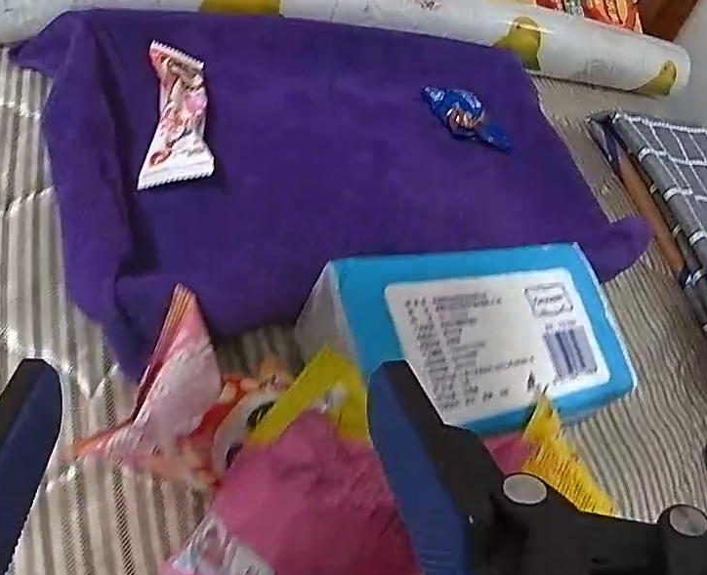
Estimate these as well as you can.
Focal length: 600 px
At what distance from the camera does the spot at column 314, row 282 appear?
A: 19.6 inches B: 10.8 inches
=> B
Depth reading at the spot at column 417, row 462?
A: 2.7 inches B: 3.8 inches
=> B
the spot at column 435, row 487 further from lens than the spot at column 17, row 227
A: Yes B: No
=> B
Which is the more faraway one, the spot at column 308, row 92 or the spot at column 23, row 570?
A: the spot at column 308, row 92 B: the spot at column 23, row 570
=> A
The spot at column 504, row 230 is less than 7 inches from camera, true?
A: No B: Yes
=> A
